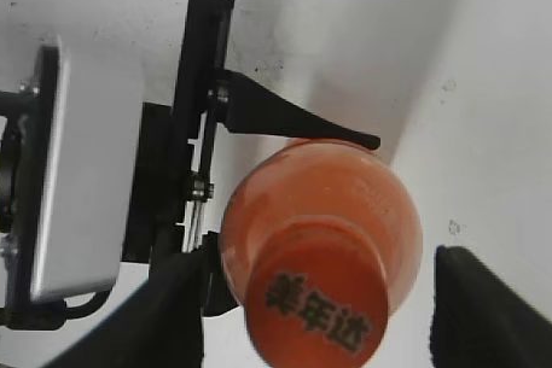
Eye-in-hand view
<question>How far is the cap at pixel column 317, row 310 from where the fingertips are in inches? Tell me briefly.</question>
<answer>0.6 inches away.</answer>
